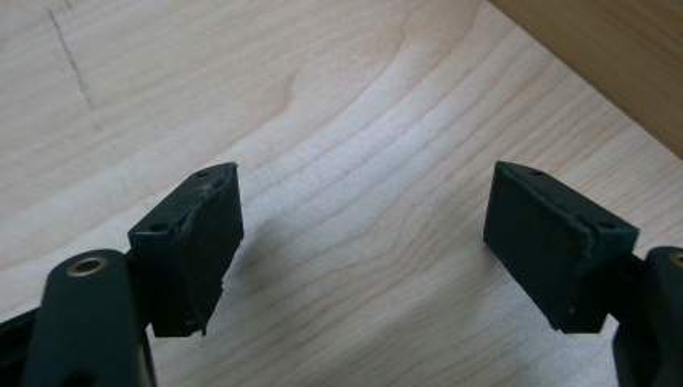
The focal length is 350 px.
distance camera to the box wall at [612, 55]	4.4 in.
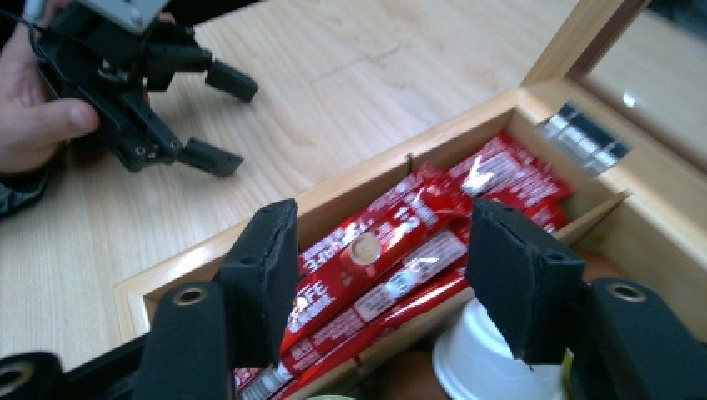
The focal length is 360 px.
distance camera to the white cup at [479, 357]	5.4 in.
